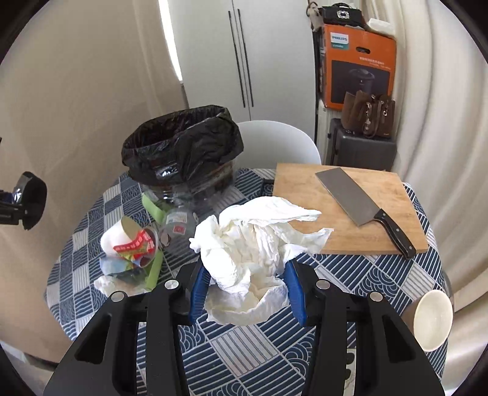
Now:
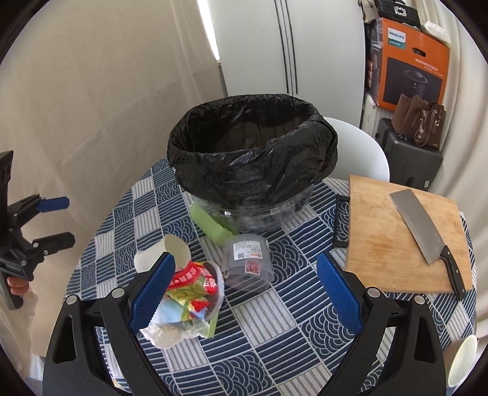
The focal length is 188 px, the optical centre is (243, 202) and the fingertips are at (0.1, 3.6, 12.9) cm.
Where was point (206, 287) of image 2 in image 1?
[148, 249]
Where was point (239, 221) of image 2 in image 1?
[171, 203]
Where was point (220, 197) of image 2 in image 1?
[152, 179]
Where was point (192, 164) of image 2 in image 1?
[133, 157]
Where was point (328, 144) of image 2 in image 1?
[229, 133]
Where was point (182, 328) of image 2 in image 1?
[132, 285]
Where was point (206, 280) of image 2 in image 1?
[148, 244]
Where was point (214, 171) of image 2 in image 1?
[145, 159]
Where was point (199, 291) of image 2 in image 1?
[143, 252]
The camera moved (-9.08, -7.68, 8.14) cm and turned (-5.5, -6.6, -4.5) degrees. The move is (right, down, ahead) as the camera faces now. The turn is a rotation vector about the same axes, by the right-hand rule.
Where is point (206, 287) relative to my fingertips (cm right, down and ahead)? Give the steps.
Same point in image 1: (148, 249)
Lens distortion: large, but it mostly cancels out here
Corrected for the turn = (148, 249) rotated by (5.5, 6.6, 4.5) degrees = (173, 222)
Parallax in y = 222 - 287 = -65 px
Pixels from centre = 222 - 202 = 20 px
Depth = (focal length * move down - pixels from centre * move ahead) / parallax = (188 * (-7.68) - 20 * 8.14) / (-65) = (-1443.84 - 162.8) / (-65) = -1606.64 / (-65) = 24.7 cm
Right of the camera ~ -5.2 cm
Down from the camera ~ 12.2 cm
From the fingertips = (right, down, depth) - fingertips = (-5.2, 12.2, 24.7) - (0.1, 3.6, 12.9) = (-5.3, 8.6, 11.8) cm
If I closed now, would that point be between the fingertips? no
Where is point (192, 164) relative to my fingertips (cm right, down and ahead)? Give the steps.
Same point in image 1: (133, 157)
Lens distortion: too large to triangulate
Estimated depth ~ 21.5 cm
Right of the camera ~ -6.0 cm
Down from the camera ~ -4.5 cm
From the fingertips = (right, down, depth) - fingertips = (-6.0, -4.5, 21.5) - (0.1, 3.6, 12.9) = (-6.1, -8.1, 8.6) cm
If I closed now, would that point be between the fingertips? no
